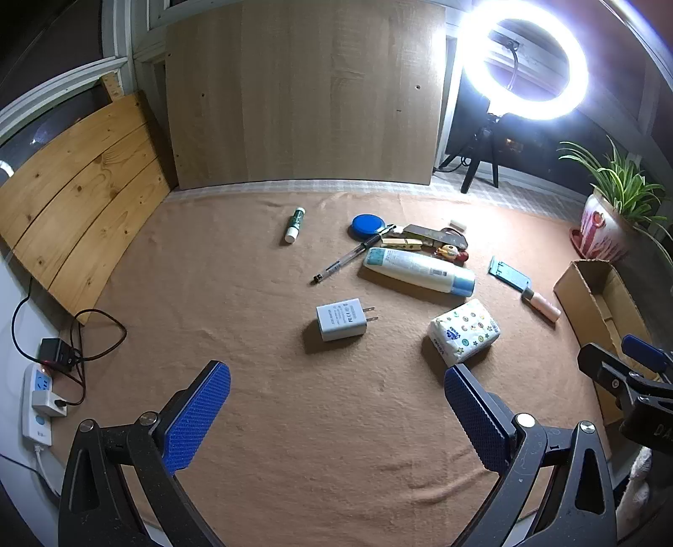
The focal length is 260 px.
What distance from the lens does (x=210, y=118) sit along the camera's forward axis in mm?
385

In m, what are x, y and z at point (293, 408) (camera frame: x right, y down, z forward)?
(-0.041, 0.114, 0.221)

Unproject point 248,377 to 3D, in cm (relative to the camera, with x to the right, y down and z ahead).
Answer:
(-9.0, 9.0, 23.8)

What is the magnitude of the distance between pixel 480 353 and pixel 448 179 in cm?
42.9

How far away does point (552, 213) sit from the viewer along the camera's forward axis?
19.21 inches

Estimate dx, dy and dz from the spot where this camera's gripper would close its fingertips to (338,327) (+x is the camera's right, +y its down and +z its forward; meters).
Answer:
(0.001, 0.005, 0.123)

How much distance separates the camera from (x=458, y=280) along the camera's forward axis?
290mm

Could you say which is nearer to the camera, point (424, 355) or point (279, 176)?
point (424, 355)

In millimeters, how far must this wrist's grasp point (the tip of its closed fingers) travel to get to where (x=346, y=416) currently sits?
122

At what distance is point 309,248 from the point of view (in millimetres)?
356

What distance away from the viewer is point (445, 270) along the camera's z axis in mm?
296

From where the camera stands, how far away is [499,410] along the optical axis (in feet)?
0.220

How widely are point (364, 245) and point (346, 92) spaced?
0.977 ft

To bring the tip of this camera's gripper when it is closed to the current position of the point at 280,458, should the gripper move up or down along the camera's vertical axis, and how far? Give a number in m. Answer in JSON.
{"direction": "down", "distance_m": 0.117}

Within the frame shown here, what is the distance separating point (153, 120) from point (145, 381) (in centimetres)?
55.4

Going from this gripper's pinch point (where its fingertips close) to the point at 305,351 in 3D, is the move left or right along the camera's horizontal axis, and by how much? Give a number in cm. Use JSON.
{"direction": "left", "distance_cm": 3.3}

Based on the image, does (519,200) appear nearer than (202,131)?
No

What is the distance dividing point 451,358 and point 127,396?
0.363 meters

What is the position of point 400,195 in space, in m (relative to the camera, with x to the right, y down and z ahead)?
(0.116, -0.167, 0.445)

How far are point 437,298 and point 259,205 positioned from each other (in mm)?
326

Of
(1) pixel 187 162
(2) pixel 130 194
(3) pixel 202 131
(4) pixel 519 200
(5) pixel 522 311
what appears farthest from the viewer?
(4) pixel 519 200

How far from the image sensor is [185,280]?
0.315 meters

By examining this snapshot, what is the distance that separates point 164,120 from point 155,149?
76mm

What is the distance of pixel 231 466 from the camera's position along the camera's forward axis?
179 millimetres

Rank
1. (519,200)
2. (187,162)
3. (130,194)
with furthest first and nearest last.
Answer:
(519,200), (187,162), (130,194)

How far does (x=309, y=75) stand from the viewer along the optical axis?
0.348m
